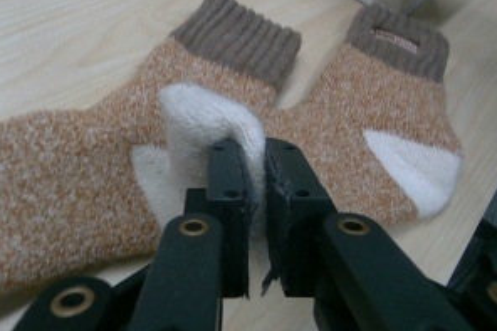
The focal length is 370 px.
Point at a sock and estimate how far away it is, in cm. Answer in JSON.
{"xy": [368, 128], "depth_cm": 22.7}
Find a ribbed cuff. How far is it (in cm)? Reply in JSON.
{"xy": [227, 34], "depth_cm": 25.5}
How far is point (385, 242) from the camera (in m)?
0.07
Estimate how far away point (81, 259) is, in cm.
15.6
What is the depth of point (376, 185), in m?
0.21
